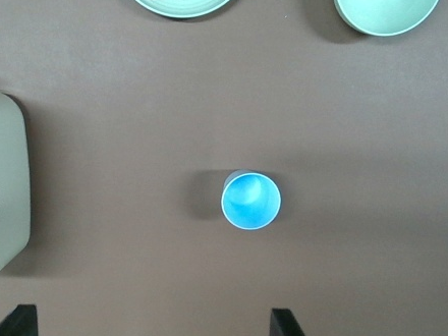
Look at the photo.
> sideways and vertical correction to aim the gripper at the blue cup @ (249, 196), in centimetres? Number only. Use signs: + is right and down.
[12, 0]
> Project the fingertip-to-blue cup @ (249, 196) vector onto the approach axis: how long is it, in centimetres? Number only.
43
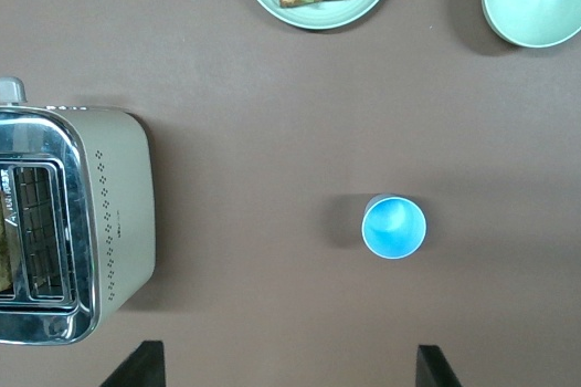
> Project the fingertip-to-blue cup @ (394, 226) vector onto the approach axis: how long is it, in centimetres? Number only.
43
